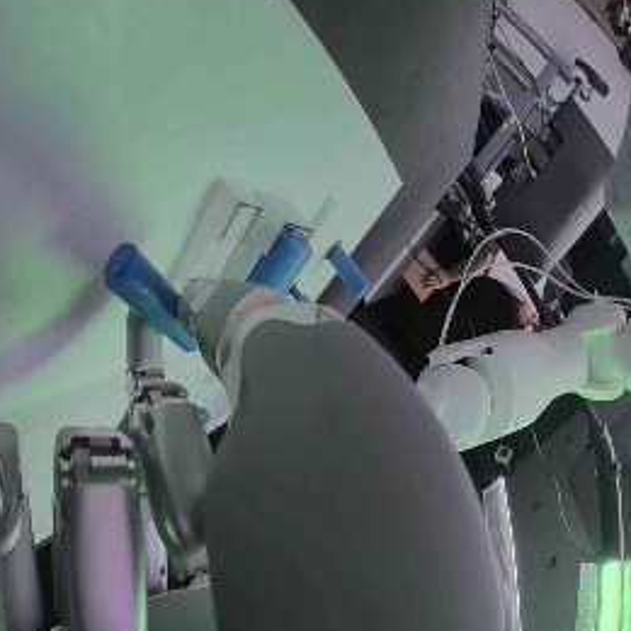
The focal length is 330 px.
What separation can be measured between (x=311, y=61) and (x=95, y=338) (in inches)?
5.70

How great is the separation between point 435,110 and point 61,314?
34.9 centimetres

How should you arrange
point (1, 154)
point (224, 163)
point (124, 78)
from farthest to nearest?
1. point (224, 163)
2. point (124, 78)
3. point (1, 154)

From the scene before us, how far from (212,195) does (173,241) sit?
24mm

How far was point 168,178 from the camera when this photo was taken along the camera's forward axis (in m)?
0.114

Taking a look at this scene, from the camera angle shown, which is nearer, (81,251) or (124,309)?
(81,251)

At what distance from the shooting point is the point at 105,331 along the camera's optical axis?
13.4 centimetres

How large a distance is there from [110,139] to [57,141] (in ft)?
0.058

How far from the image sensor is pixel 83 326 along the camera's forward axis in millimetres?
119

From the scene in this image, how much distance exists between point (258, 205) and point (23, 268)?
0.104 meters

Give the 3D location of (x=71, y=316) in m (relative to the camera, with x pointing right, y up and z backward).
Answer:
(-0.098, 0.003, -0.109)

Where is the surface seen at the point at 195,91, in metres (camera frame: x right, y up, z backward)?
(-0.037, 0.064, -0.101)

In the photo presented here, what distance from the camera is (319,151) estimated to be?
0.632ft

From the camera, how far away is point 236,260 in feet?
0.555

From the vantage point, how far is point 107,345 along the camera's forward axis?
5.58 inches

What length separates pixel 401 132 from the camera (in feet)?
0.927

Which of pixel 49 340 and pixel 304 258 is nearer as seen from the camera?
pixel 49 340

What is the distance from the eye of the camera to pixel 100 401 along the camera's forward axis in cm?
16.5

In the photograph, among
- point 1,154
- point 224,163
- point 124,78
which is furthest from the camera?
point 224,163

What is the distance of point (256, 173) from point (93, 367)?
4.58 inches

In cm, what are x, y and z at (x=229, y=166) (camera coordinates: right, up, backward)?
(-3.5, 5.4, -13.9)

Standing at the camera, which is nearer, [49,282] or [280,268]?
[49,282]

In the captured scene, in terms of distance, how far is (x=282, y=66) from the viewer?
4.99 inches
